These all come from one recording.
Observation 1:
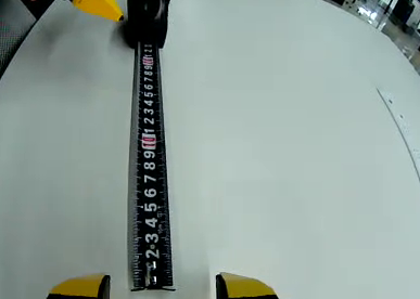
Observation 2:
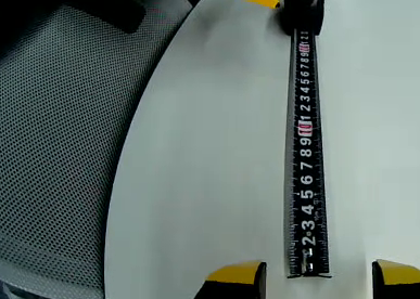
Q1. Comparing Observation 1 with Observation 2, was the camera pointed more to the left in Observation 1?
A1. no

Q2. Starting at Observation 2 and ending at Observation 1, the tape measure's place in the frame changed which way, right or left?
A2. left

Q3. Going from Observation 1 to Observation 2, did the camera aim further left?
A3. yes

